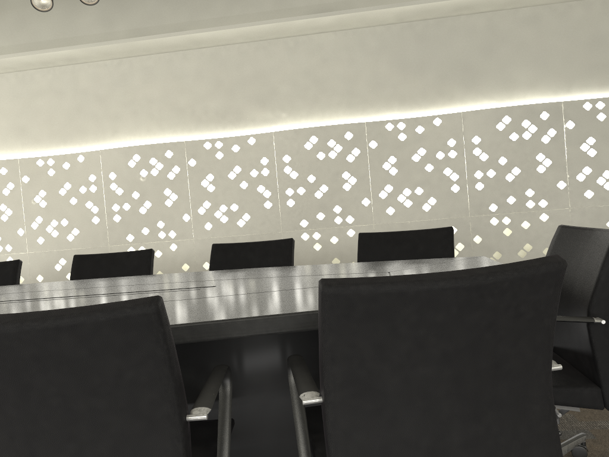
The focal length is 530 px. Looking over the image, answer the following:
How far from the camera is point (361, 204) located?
3.37 metres

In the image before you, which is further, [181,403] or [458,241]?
[458,241]

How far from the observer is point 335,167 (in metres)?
3.37

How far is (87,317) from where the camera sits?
758 millimetres

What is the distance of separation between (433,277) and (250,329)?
0.44 meters

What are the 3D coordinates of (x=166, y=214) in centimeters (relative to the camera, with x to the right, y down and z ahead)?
(-93, -9, 353)

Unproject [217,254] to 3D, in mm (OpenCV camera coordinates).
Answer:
(-411, 126, 2506)

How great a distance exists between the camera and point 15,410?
81cm

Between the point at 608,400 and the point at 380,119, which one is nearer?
the point at 608,400

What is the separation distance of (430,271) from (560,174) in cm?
208

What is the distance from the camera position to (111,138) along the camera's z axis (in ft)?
11.9

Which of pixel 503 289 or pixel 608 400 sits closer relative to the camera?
pixel 503 289

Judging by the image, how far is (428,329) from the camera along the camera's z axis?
0.84 metres

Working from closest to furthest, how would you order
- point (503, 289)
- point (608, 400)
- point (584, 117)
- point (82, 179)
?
point (503, 289) → point (608, 400) → point (584, 117) → point (82, 179)

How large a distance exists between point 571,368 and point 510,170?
2.03 m

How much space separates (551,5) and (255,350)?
119 inches

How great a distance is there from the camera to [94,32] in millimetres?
3606

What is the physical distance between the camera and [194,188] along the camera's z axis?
349 centimetres

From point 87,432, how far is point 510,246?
295 centimetres

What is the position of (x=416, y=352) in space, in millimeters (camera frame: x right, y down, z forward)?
(181, 200, 849)

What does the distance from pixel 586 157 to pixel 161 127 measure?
272cm

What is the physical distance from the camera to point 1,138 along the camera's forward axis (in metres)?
3.72

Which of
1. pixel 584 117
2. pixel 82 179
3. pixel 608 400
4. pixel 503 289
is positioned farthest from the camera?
pixel 82 179
